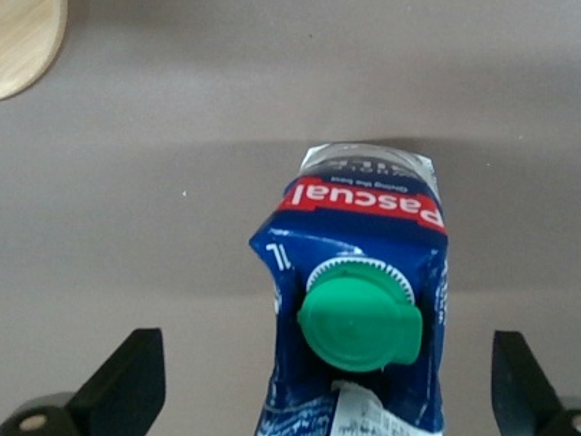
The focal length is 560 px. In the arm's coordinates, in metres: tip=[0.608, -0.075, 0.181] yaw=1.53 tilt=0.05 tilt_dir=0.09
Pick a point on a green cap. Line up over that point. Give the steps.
Green cap: at (360, 320)
Going straight down, the gripper lands at: (327, 363)
Offset right in the image ≈ 0.010 m
Offset up in the image ≈ 0.016 m
Image right, in the arm's axes = (cos(yaw), sin(yaw)) = (cos(1.53), sin(1.53)) = (0.041, 0.999)
Image up, in the arm's axes = (-sin(yaw), cos(yaw)) = (-0.999, 0.041)
Move = offset right · image right + offset up · image up = 0.010 · (0.041, 0.999) + 0.016 · (-0.999, 0.041) = (-0.016, 0.011) m
New position = tip + move = (0.608, -0.075) + (-0.016, 0.011) = (0.592, -0.064) m
Distance to move = √((-0.016)² + 0.011²) = 0.019 m
Lined up before the move (within 0.02 m)? 0.019 < 0.02, so yes
